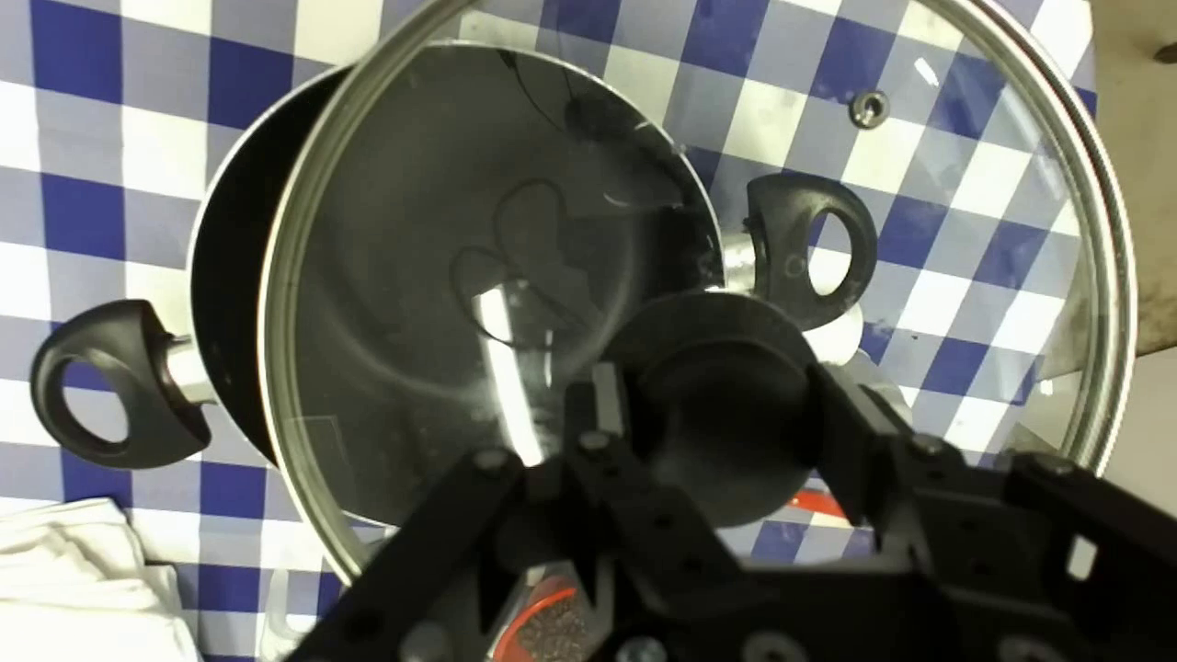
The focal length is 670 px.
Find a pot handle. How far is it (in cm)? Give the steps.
Location: (116, 338)
Edges: (80, 315), (141, 468)
Apparent span = √((141 - 80)² + (468 - 315)²) = 165 px
Real span ≈ 7.4 cm
Depth = focal length · real span / apparent span = 670 · 7.4 / 165 = 30.0 cm
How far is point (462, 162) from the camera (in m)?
0.192
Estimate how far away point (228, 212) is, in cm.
28.4
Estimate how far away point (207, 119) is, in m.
0.352
